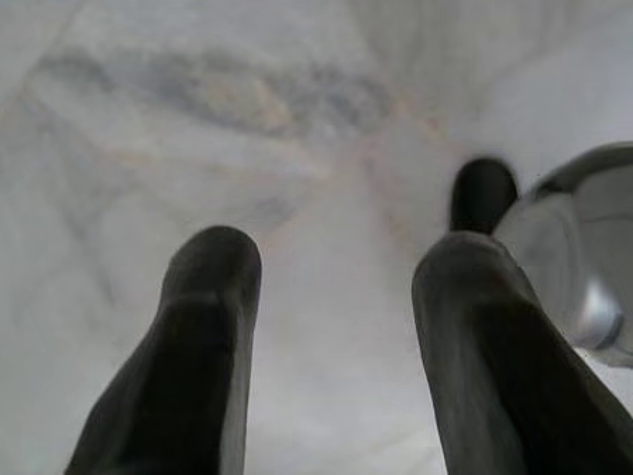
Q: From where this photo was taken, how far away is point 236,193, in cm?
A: Looks like 64.5 centimetres.
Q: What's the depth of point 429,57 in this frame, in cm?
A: I'd estimate 61.0 centimetres.
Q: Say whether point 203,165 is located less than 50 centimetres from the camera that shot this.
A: nope
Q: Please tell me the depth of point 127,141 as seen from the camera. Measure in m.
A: Roughly 0.645 metres from the viewpoint.
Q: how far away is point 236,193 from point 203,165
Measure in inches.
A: I'd say 1.9 inches.
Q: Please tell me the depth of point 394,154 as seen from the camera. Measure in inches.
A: 24.7 inches from the camera.
